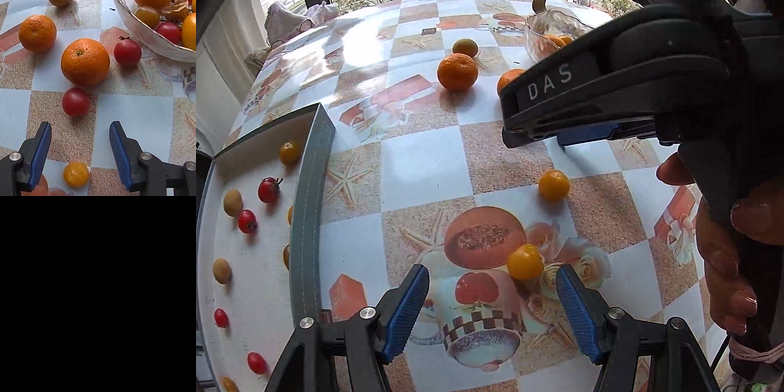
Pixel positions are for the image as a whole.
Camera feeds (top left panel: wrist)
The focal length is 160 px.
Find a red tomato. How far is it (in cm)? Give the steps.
Pixel: (76, 101)
Edges: (74, 87), (78, 116)
Size in the image = sqrt((78 - 74)^2 + (116 - 87)^2) = 29 px
True size ≈ 2.2 cm
Distance from the camera = focal length * true size / size in the image = 160 * 2.2 / 29 = 12.1 cm
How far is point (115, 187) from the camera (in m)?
0.114
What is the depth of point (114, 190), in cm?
11.4
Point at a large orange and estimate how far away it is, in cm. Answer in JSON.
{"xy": [85, 61], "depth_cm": 11.1}
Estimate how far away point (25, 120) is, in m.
0.148
